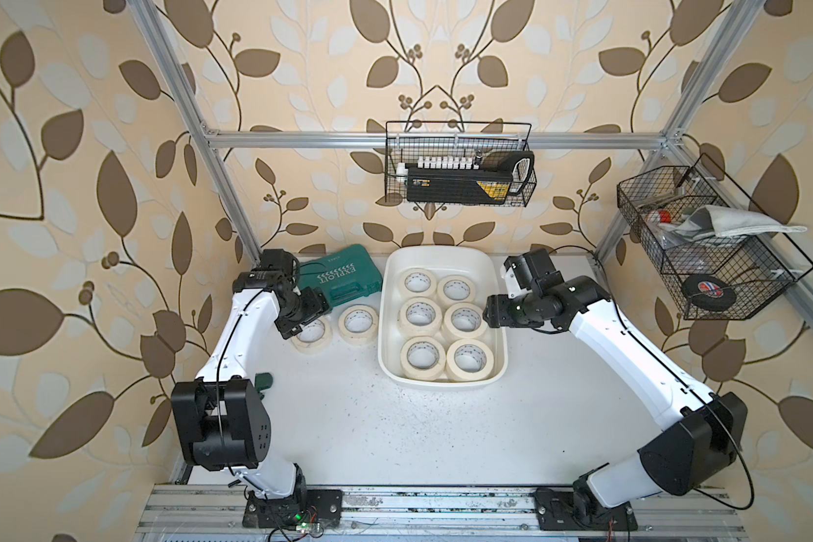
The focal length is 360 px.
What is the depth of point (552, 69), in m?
0.824
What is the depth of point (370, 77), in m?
0.838
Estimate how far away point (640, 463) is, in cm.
49.1
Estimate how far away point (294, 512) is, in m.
0.689
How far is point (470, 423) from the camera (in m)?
0.878
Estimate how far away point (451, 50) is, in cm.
79.9
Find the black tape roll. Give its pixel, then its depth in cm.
(708, 293), 73.5 cm
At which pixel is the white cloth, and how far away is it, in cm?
(708, 221), 65.4 cm
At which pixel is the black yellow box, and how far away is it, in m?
(498, 176), 0.852 m
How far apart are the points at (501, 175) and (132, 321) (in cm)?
85.3
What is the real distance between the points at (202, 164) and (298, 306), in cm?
55.4
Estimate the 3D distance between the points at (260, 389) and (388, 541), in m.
0.468
